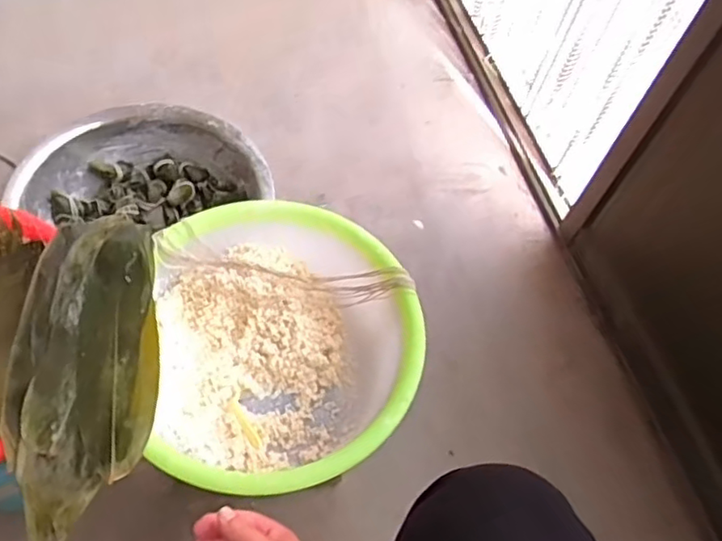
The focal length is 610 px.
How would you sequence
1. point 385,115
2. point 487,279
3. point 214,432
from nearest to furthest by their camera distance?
1. point 214,432
2. point 487,279
3. point 385,115

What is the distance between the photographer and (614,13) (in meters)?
0.98

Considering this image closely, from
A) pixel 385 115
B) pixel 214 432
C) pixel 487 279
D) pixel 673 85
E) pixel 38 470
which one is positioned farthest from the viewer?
pixel 385 115

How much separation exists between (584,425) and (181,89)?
1042 mm

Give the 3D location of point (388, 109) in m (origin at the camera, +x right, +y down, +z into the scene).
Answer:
(0.057, -0.344, 1.317)

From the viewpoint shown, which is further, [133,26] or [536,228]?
[133,26]

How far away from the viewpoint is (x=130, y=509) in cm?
84.0

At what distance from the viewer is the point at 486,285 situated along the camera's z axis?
3.660ft

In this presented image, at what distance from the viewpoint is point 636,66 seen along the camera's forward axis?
92.6 centimetres

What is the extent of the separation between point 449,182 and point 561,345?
0.38 meters

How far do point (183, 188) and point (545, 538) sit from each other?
832mm

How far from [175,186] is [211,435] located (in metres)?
0.56

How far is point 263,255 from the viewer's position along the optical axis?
0.77 metres

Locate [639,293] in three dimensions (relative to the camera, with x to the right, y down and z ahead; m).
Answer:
(0.412, 0.035, 0.936)

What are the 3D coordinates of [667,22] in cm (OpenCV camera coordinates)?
(40.8, -33.2, 85.5)

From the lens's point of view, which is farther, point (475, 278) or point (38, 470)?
point (475, 278)

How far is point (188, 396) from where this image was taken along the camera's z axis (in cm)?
71.7

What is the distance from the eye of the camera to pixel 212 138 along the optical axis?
1.12 m

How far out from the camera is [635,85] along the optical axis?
92.4 centimetres

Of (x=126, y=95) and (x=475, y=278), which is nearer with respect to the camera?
(x=475, y=278)

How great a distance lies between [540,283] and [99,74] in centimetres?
105.4

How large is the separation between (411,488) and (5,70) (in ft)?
4.05

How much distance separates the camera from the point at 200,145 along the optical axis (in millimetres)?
1140
